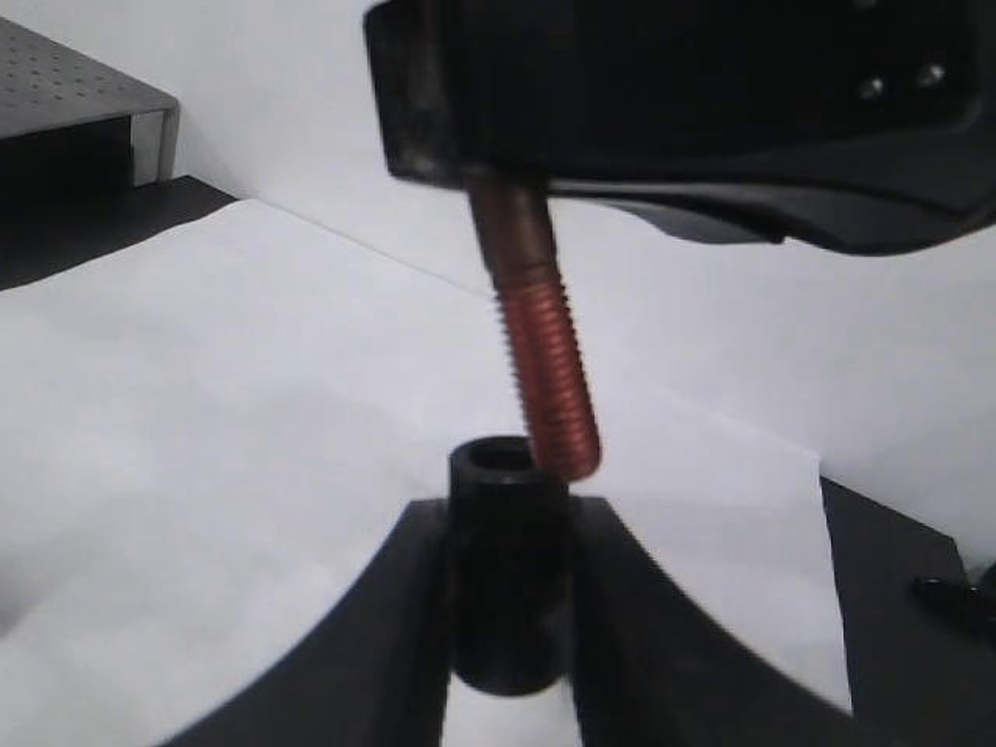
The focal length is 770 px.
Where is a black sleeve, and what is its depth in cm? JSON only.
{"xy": [506, 578], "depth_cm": 10.5}
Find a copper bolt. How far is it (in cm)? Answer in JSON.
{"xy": [545, 375], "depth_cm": 10.3}
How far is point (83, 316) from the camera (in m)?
0.504
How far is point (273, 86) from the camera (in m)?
0.646
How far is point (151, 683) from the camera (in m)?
0.325
